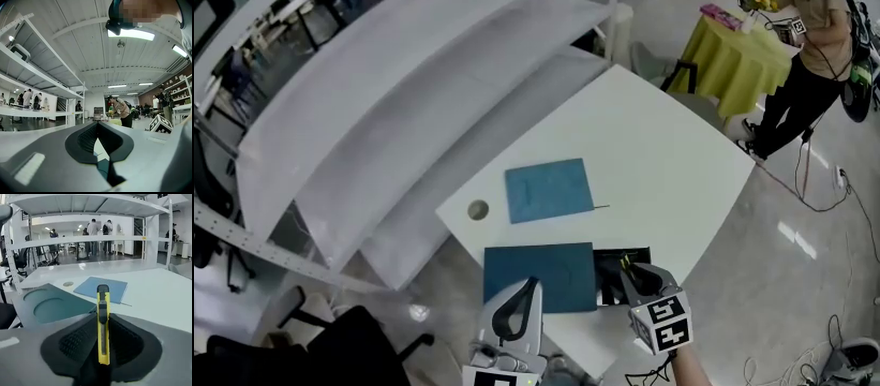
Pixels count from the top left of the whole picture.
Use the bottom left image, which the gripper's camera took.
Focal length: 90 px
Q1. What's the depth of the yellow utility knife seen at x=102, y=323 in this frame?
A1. 11.1cm

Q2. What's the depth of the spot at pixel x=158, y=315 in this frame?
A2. 24.7cm

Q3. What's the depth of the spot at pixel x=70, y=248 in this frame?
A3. 436.4cm

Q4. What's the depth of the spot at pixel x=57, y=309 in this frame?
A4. 21.0cm

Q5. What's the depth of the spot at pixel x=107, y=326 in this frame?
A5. 11.1cm

